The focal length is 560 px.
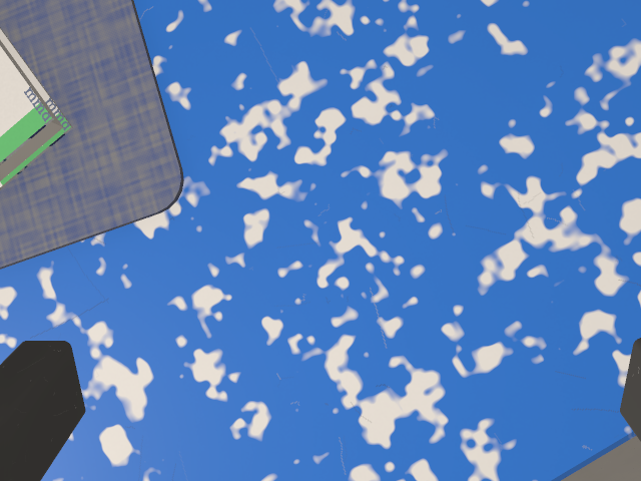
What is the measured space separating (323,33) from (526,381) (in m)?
0.108

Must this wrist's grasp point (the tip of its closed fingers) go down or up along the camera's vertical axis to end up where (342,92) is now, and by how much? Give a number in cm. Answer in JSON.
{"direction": "up", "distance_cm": 6.4}

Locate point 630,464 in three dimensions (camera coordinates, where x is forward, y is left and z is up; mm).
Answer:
(594, -330, -238)

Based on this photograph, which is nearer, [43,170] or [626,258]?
[626,258]

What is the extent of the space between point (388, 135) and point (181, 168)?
0.059m

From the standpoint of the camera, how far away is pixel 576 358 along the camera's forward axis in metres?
0.141

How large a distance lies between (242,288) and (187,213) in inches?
1.05

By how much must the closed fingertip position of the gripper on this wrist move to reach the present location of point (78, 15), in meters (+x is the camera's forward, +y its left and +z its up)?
(0.070, 0.077, 0.090)

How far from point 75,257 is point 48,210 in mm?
16

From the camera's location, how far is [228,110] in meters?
0.160

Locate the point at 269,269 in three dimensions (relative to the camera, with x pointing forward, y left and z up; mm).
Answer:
(154, 14, -8)

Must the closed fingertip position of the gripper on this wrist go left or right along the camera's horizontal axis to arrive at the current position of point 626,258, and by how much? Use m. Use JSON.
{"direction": "right", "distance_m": 0.073}

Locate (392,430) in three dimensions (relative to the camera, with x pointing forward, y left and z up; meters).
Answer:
(0.146, -0.019, -0.050)

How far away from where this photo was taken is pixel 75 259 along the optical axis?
6.43 inches

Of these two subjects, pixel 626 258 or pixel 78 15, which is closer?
pixel 626 258

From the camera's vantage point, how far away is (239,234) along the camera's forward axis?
0.156 meters

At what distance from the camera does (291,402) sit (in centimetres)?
15.1

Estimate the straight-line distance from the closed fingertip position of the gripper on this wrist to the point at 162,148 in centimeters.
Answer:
9.4

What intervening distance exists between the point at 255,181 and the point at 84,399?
7.9 cm

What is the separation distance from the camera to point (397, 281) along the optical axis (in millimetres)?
149

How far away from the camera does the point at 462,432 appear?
144 millimetres

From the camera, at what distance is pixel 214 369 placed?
0.155 meters

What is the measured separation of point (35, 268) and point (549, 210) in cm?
14.6

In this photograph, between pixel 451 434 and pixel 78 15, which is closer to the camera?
pixel 451 434

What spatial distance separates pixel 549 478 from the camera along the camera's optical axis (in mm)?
140
